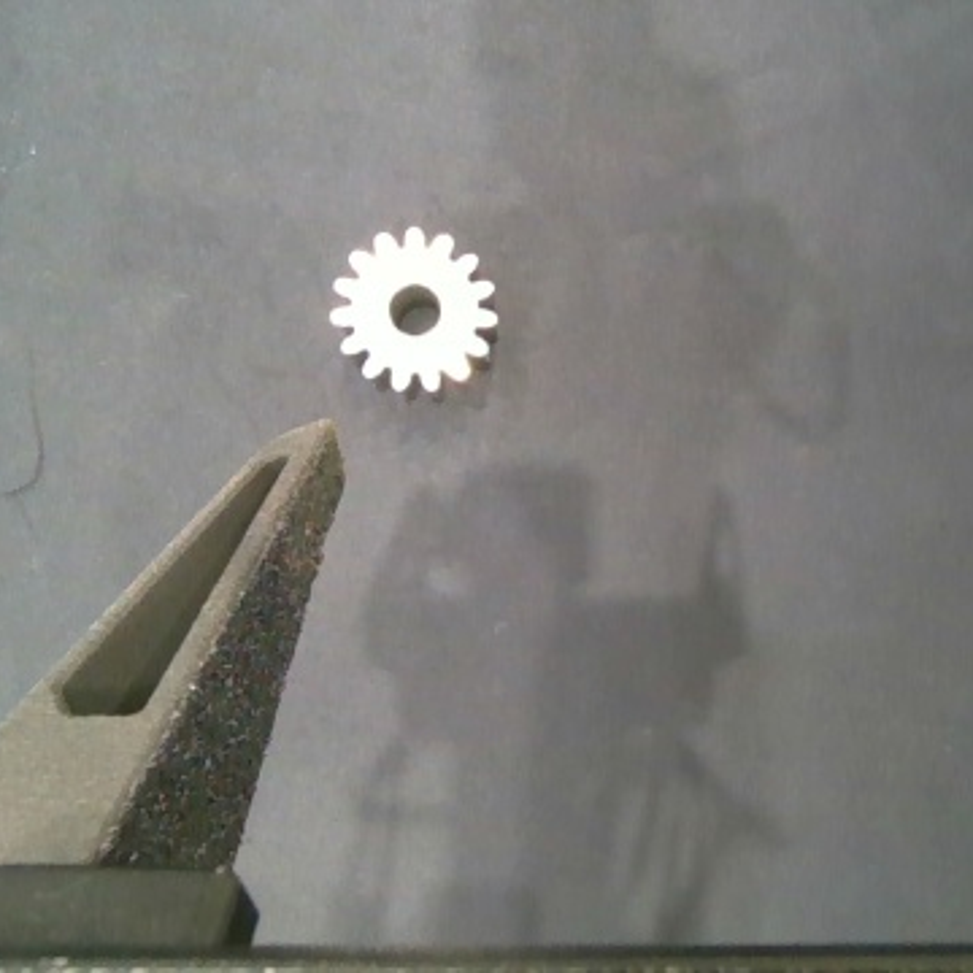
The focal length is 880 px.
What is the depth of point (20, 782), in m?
0.070
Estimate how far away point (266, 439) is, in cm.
29.3
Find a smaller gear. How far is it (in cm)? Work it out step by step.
Position in the image: (414, 274)
Edges: (336, 309), (487, 309)
Size in pixels = 487 - 336 = 151 px
Actual size ~ 4.6 cm
Distance = focal length * actual size / size in pixels = 880 * 4.6 / 151 = 26.8 cm
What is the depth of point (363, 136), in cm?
29.5
